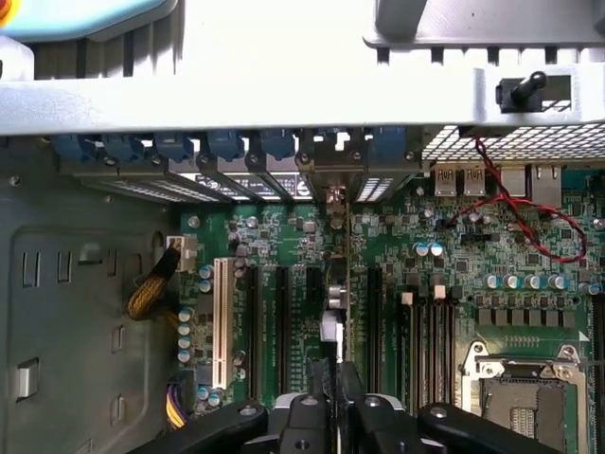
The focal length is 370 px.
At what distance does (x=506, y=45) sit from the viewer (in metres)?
0.27

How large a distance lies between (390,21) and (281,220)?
158mm

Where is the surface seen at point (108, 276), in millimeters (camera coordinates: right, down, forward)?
(-102, 26, 194)

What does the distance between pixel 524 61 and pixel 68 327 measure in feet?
1.08

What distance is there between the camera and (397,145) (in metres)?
0.14

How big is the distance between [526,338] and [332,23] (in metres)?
0.26

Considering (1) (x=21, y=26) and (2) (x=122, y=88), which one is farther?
(1) (x=21, y=26)

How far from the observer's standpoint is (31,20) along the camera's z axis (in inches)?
10.10

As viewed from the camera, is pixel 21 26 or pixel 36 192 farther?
pixel 21 26

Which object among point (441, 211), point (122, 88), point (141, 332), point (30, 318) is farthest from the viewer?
point (441, 211)

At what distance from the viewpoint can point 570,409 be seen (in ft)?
0.77

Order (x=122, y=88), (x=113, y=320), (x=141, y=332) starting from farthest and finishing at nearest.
1. (x=141, y=332)
2. (x=113, y=320)
3. (x=122, y=88)

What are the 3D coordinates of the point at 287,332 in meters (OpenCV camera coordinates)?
(-0.010, 0.071, 0.252)

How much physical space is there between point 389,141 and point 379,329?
0.15m

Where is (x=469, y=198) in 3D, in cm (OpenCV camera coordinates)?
(11.0, -1.9, 24.5)

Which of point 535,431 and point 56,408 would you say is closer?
point 56,408

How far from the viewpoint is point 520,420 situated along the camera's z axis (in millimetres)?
236

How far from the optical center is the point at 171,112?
109 millimetres

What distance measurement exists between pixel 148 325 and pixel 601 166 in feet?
0.96

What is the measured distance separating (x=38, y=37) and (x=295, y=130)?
0.777ft

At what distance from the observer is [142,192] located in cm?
19.8

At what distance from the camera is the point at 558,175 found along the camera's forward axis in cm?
21.5

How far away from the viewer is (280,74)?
0.11 m
